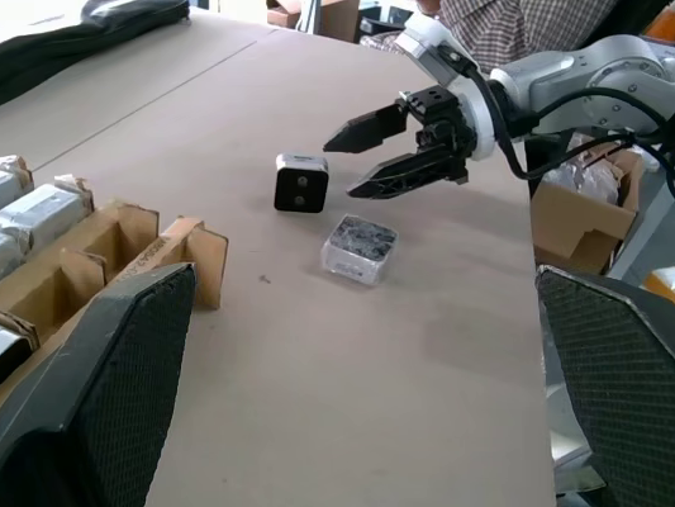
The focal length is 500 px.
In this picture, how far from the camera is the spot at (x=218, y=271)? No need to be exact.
11 inches
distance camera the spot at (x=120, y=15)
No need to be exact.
24 inches
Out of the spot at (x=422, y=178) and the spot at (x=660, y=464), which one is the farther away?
the spot at (x=422, y=178)
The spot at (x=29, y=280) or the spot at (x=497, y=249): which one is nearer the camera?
the spot at (x=29, y=280)
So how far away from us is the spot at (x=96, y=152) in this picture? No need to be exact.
16 inches
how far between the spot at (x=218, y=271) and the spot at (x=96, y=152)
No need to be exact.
8 inches
